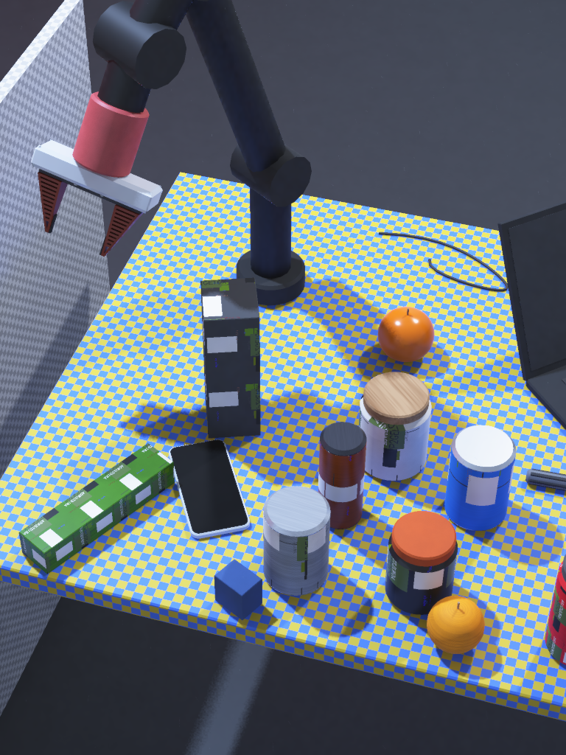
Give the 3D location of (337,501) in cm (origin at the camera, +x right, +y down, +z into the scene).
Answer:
(6.3, 14.3, 176.8)

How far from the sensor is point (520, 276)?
6.346ft

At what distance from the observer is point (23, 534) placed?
1748mm

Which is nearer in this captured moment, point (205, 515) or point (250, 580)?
point (250, 580)

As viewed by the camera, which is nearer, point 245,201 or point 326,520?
point 326,520

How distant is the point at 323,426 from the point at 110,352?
0.311m

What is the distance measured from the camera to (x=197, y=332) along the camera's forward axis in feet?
6.741

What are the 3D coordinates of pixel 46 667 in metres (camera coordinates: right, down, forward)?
(-0.388, 0.476, 2.517)

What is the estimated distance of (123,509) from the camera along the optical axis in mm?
1803

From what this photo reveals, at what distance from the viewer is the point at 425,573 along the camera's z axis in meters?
1.659

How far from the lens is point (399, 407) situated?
179.6 centimetres

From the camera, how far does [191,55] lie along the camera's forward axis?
12.695 feet

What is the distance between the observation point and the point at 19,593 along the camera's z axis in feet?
7.935

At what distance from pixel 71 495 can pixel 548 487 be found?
0.571 m

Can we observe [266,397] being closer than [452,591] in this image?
No

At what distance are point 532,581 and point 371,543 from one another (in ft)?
0.622

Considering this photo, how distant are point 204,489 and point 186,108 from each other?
79.55 inches

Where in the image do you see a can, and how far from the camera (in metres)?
(480, 477), 1.737 metres
